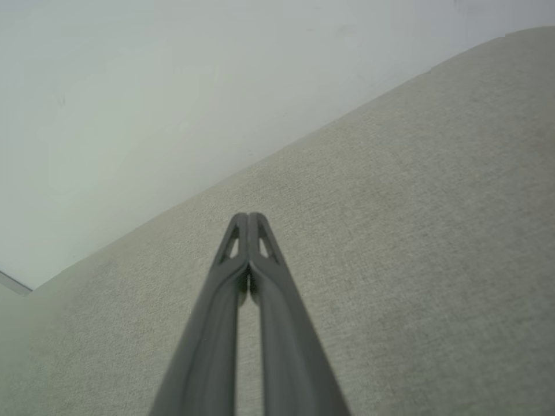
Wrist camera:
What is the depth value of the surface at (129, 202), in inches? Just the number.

27.0

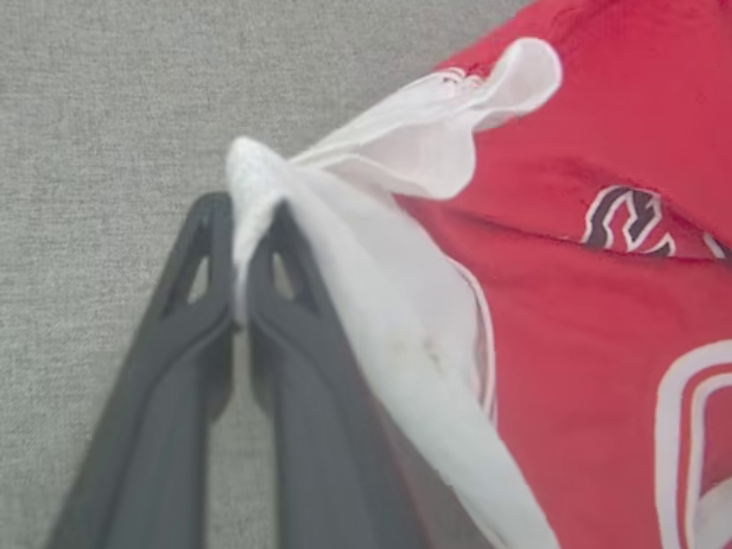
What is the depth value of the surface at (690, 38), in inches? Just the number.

12.6

